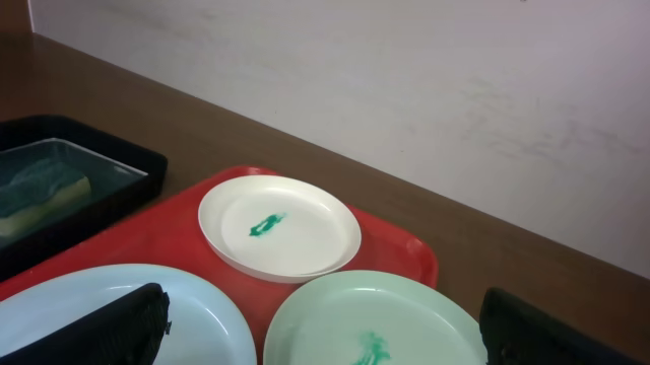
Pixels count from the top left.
To get the tray @ (x=158, y=238) more centred, should the arm rotate the camera a bit left?
Yes
If someone accidentally deleted half the image and the part of the tray @ (x=158, y=238) survived, which half went, right or left?
Right
